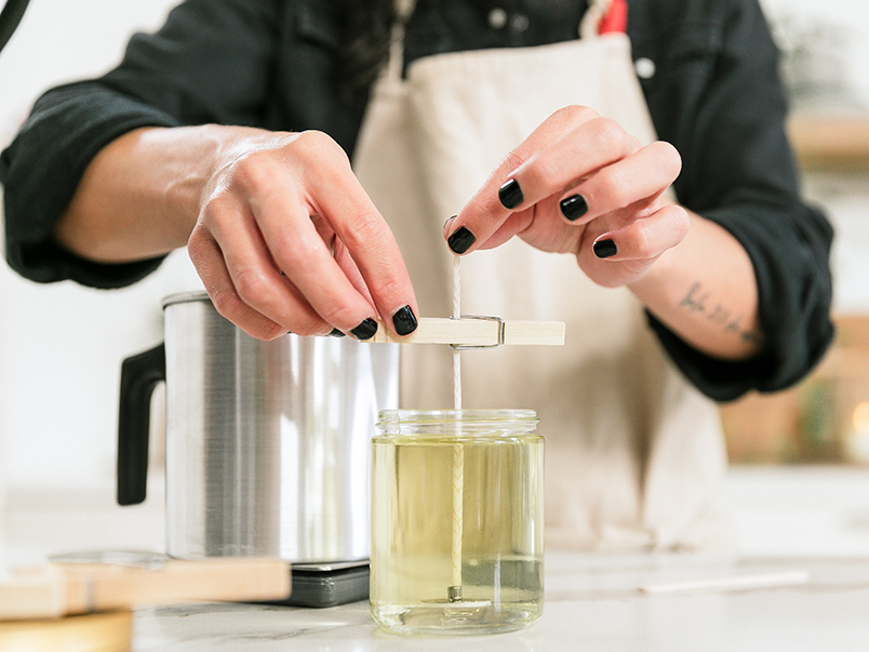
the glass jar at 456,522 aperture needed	72 mm
